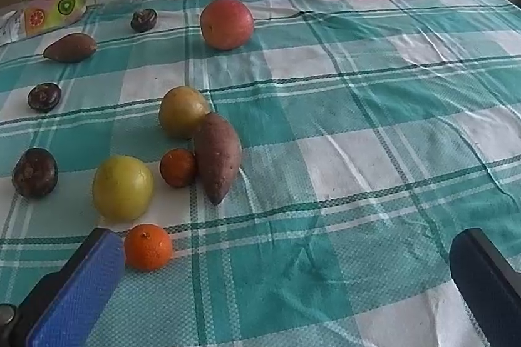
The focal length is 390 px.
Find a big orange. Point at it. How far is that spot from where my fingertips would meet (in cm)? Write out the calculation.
Where the fingertips would meet: pixel (288, 226), depth ≈ 12.9 cm
Big orange: pixel (226, 23), depth ≈ 45.7 cm
Ahead = object depth - fingertip depth = 45.7 - 12.9 = 32.8 cm
Right of the fingertips ≈ -7.2 cm
Down from the fingertips ≈ -15.4 cm
Total distance = √(ahead² + right² + down²) = √(32.8² + (-7.2)² + (-15.4)²) = 36.9 cm
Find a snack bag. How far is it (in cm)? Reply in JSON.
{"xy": [42, 15], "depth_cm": 55.9}
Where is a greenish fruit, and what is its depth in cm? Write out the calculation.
Position in the image: (184, 112)
Edges: (166, 134), (195, 90)
Span in the image = √((195 - 166)² + (134 - 90)²) = 53 px
Physical span ≈ 5.0 cm
Distance from the camera = focal length · physical span / span in the image = 390 · 5.0 / 53 = 36.8 cm
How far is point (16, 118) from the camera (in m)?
0.387
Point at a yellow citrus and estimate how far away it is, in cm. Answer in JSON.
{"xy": [121, 187], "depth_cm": 26.2}
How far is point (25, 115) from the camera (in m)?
0.391
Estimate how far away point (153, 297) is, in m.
0.231
